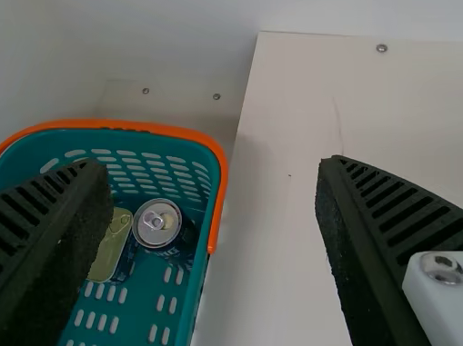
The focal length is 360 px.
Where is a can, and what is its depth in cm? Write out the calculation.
Location: (163, 231)
Endpoints: (156, 254), (179, 208)
Apparent size = √((179 − 156)² + (254 − 208)²) = 51 px
True size ≈ 5.3 cm
Depth = focal length × true size ÷ apparent size = 360 × 5.3 ÷ 51 = 37.4 cm
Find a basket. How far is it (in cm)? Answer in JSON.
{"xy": [141, 318], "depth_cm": 47.7}
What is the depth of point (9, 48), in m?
0.485
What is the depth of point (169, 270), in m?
0.502
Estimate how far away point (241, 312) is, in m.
0.341
